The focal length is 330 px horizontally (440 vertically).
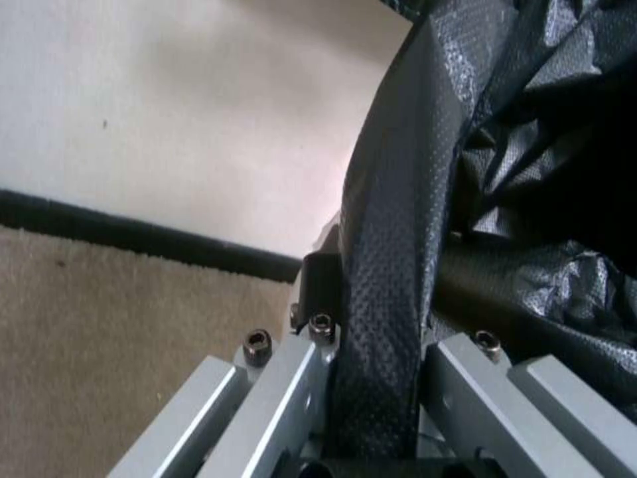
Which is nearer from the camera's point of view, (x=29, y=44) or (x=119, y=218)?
(x=29, y=44)

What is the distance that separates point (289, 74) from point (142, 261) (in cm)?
30.6

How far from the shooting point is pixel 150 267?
0.479 m

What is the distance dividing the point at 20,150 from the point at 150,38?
18.8 centimetres

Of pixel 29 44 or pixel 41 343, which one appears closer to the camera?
pixel 29 44

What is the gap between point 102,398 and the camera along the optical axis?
0.382 meters

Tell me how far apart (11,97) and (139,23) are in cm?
14.4

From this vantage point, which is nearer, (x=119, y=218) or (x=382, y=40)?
(x=382, y=40)

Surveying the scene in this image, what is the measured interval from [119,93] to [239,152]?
13.2cm

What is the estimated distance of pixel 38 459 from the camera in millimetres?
332

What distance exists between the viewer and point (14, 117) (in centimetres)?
32.3

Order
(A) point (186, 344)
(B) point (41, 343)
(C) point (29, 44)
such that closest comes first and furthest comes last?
1. (C) point (29, 44)
2. (B) point (41, 343)
3. (A) point (186, 344)

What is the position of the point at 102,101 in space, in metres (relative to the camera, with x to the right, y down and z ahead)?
(-0.222, -0.105, 0.329)

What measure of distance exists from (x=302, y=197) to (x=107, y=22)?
27.0cm

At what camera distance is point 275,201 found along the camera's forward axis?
47.1cm

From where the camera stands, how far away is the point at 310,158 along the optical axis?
1.410 ft

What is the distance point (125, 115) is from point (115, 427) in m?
0.269

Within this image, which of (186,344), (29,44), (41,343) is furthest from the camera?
(186,344)

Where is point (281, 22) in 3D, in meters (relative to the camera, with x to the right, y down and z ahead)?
(-0.036, -0.156, 0.310)

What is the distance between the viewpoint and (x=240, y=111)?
0.365m

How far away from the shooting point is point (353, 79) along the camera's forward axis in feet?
1.193

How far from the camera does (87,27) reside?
0.927 ft

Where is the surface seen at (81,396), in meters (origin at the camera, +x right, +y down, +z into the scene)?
(-0.276, 0.137, 0.372)
